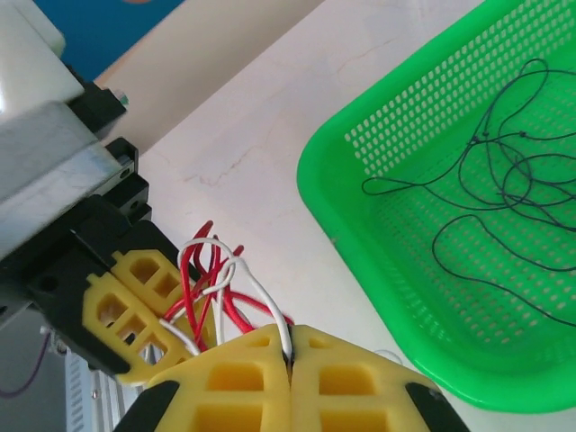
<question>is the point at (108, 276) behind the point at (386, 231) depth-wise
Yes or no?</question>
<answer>no</answer>
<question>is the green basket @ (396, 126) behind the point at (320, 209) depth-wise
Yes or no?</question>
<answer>yes</answer>
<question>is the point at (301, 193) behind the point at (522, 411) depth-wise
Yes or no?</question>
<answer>yes</answer>
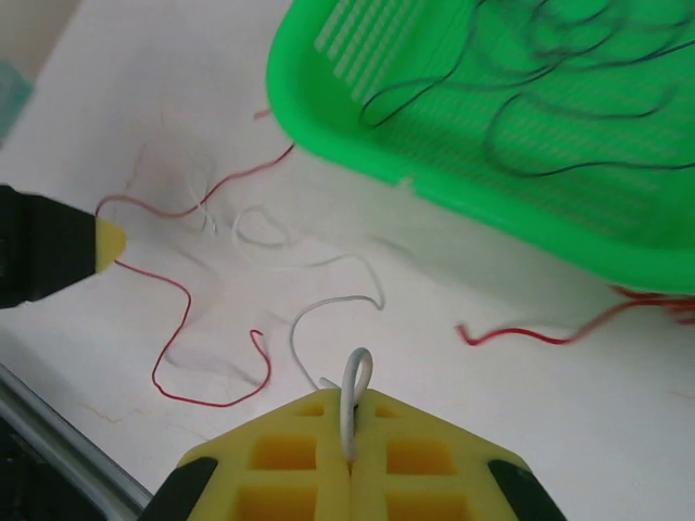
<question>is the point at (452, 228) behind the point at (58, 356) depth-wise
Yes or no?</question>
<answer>no</answer>
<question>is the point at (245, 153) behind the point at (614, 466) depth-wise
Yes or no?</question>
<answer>yes</answer>
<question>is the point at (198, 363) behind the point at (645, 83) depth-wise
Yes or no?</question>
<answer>yes</answer>
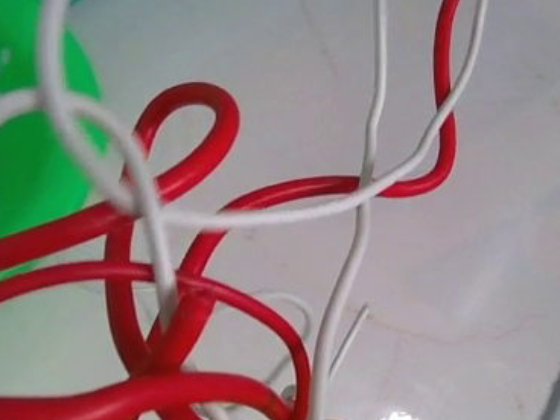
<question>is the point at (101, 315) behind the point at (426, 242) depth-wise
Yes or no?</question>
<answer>no</answer>
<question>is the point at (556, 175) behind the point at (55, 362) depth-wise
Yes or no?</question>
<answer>yes</answer>
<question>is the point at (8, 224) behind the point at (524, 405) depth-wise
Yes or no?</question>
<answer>no</answer>
